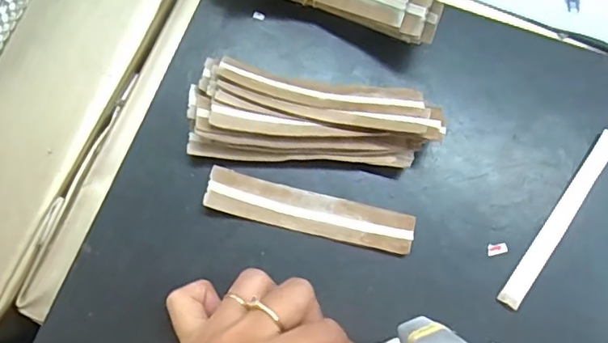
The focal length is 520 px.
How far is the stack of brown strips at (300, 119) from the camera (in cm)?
30.3
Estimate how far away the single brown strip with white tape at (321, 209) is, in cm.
30.2
